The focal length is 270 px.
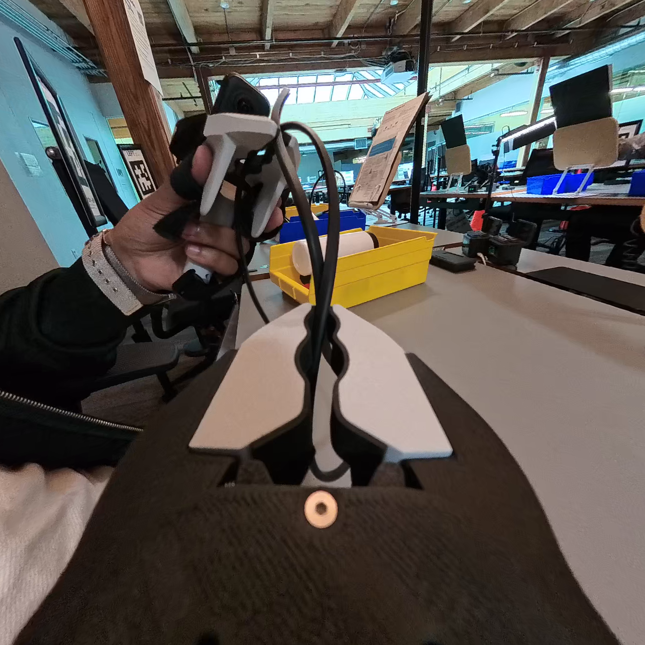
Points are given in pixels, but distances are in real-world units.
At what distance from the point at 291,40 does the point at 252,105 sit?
6164mm

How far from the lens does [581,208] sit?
1.58 meters

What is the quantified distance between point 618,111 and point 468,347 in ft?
24.33

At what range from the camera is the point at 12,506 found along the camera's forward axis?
0.624ft

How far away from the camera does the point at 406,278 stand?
0.55 m

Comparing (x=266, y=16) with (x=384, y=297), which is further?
(x=266, y=16)

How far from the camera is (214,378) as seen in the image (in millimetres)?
84

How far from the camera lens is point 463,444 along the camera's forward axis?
0.219 ft

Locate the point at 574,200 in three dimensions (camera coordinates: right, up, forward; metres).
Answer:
(1.400, 0.677, 1.505)

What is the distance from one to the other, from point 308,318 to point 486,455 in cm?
7.6

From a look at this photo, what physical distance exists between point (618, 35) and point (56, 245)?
9.63 metres

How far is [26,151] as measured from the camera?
301.5cm

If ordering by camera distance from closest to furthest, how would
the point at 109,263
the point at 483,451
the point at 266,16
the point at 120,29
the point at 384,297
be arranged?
1. the point at 483,451
2. the point at 109,263
3. the point at 384,297
4. the point at 120,29
5. the point at 266,16

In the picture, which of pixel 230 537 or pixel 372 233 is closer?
pixel 230 537

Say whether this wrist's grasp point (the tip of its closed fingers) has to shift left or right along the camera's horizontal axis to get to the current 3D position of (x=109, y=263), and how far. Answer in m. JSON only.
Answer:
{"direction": "left", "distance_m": 0.170}

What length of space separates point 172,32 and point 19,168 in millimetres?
3537

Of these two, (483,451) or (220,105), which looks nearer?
(483,451)

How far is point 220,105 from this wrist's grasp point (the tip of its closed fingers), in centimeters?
22.3

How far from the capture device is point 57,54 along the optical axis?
150.26 inches

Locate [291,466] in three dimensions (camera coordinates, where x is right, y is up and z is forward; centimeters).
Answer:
(-2.7, -12.1, 22.8)

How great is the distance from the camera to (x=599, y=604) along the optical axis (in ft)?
0.47

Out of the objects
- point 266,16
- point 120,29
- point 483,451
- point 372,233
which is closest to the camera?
point 483,451

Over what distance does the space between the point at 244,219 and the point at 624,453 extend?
1.157 feet

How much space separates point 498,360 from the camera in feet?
1.09

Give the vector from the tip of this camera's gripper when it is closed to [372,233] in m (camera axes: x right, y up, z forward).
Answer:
(0.130, 0.222, 0.551)

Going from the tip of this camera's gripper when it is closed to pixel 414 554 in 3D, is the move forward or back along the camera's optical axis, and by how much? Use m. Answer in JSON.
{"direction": "back", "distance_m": 0.100}

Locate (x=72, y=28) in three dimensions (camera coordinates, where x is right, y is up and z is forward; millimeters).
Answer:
(-3644, 4274, 3937)
